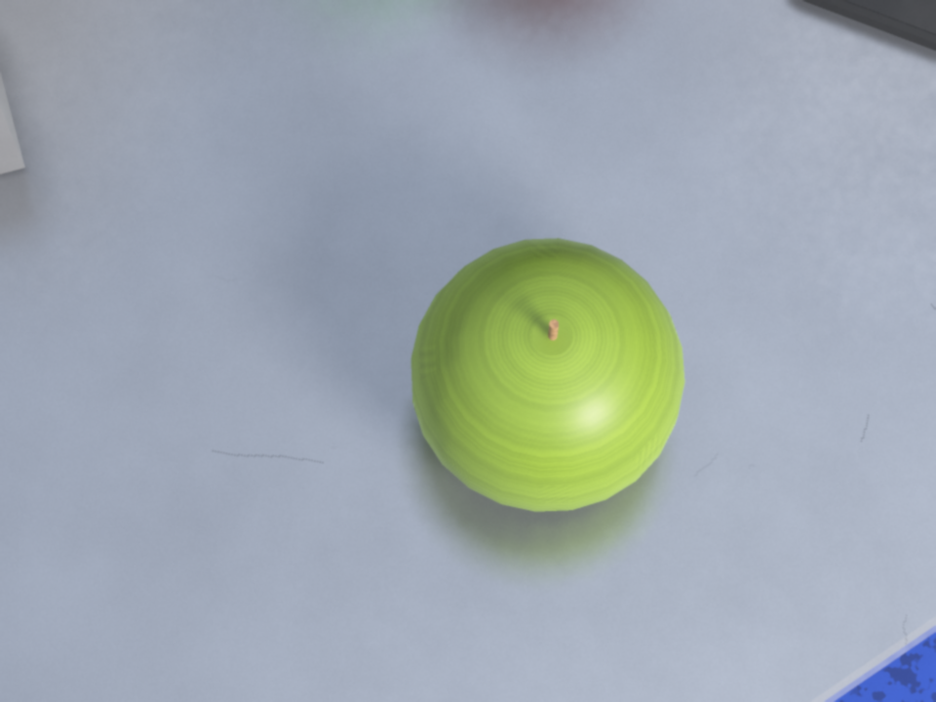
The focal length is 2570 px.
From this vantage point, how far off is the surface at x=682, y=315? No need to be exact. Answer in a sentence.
Along the camera's viewing axis, the surface at x=682, y=315 is 769 mm out.
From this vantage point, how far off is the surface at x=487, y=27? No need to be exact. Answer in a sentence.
Along the camera's viewing axis, the surface at x=487, y=27 is 797 mm out.
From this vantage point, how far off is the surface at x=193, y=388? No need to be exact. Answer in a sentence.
Along the camera's viewing axis, the surface at x=193, y=388 is 760 mm out.
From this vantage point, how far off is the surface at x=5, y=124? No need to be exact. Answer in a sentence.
Along the camera's viewing axis, the surface at x=5, y=124 is 747 mm out.
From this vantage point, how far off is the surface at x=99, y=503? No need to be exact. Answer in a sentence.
Along the camera's viewing axis, the surface at x=99, y=503 is 749 mm out.
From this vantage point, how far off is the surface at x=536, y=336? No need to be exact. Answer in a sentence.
Along the camera's viewing axis, the surface at x=536, y=336 is 691 mm out.
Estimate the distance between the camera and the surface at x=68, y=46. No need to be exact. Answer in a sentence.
The range from the camera to the surface at x=68, y=46 is 793 mm.
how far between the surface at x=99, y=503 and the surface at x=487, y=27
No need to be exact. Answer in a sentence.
The distance of the surface at x=99, y=503 from the surface at x=487, y=27 is about 190 mm.
